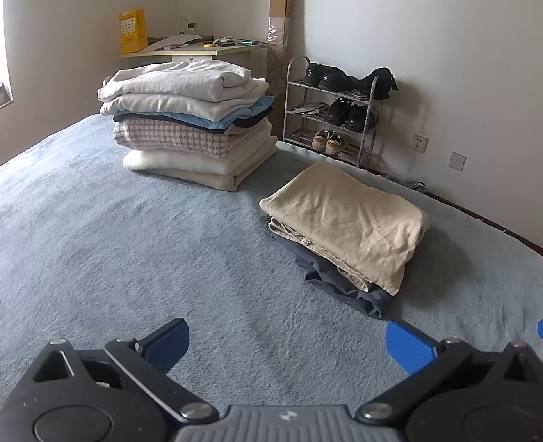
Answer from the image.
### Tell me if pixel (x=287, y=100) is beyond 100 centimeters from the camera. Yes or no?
yes

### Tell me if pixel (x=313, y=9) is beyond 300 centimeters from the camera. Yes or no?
no

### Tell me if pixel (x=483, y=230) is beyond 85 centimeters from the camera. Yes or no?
no

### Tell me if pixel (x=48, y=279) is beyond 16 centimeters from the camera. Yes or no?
yes

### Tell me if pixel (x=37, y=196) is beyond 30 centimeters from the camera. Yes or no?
yes

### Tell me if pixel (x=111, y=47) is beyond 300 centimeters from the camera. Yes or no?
no

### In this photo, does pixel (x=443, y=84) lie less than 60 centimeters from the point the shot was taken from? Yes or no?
no

